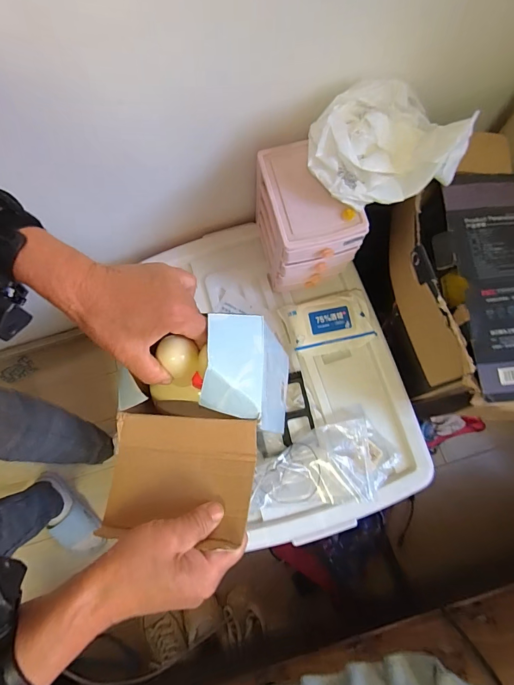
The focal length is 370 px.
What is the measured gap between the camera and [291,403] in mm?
684

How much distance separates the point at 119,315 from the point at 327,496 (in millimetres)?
494

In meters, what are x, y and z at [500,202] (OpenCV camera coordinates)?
(0.371, -0.214, 0.558)

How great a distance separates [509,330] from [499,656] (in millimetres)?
427

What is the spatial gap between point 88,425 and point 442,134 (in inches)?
36.53

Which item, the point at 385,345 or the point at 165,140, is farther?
the point at 385,345

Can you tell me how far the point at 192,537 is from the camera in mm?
286

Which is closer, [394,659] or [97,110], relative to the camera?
[394,659]

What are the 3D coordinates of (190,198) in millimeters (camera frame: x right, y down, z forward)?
(-122, -265, 675)

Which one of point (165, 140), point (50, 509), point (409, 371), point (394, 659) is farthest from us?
point (50, 509)

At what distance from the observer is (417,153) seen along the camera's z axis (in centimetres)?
52.5

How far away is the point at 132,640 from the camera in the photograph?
965 millimetres

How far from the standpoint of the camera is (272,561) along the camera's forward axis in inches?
40.06

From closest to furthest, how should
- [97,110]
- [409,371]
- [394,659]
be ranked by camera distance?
[394,659] → [97,110] → [409,371]

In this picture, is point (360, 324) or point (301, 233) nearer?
point (301, 233)

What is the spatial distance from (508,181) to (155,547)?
0.69m

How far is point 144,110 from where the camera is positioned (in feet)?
1.75

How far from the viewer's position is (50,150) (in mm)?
546

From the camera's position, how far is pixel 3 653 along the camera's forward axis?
235mm

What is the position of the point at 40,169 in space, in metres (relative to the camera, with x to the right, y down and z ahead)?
(-0.334, -0.267, 0.565)

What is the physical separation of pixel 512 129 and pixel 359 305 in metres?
0.40

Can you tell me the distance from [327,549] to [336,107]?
3.083 feet

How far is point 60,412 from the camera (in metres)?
0.79
